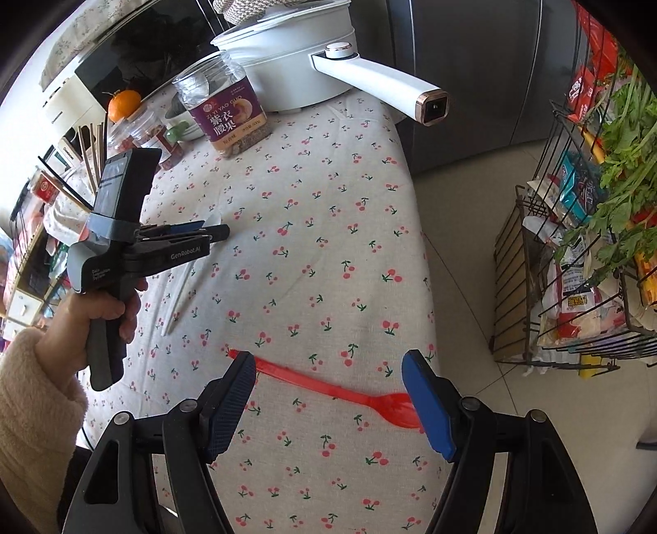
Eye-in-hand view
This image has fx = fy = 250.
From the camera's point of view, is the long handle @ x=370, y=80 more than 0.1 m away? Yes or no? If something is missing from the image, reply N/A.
Yes
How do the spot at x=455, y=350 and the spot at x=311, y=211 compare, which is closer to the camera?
That's the spot at x=311, y=211.
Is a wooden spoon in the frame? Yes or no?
No
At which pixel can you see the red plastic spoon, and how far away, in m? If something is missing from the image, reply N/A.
x=329, y=388, 0.19 m
